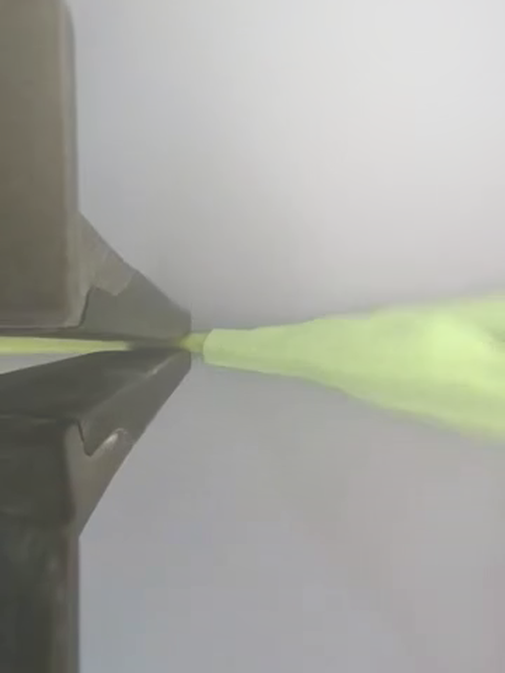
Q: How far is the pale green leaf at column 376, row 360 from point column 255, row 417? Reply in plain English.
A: Taking depth into account, the pale green leaf at column 376, row 360 and point column 255, row 417 are 30 millimetres apart.
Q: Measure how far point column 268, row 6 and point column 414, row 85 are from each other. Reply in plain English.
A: The real-world distance between point column 268, row 6 and point column 414, row 85 is approximately 35 millimetres.
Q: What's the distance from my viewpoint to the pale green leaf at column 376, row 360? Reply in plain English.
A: Looking through the camera, the pale green leaf at column 376, row 360 is about 97 millimetres away.
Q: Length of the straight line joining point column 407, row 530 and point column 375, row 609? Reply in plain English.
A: From point column 407, row 530 to point column 375, row 609 it is 21 millimetres.
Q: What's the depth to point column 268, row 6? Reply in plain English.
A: The camera is separated from point column 268, row 6 by 89 millimetres.
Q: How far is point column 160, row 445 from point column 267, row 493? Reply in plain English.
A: Between point column 160, row 445 and point column 267, row 493, the distance is 27 millimetres.
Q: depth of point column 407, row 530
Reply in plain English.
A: The estimated depth of point column 407, row 530 from the camera is 107 millimetres.
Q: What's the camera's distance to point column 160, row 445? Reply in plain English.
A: The estimated depth of point column 160, row 445 from the camera is 106 millimetres.
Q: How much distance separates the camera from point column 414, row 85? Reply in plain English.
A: The distance from the camera to point column 414, row 85 is 91 millimetres.
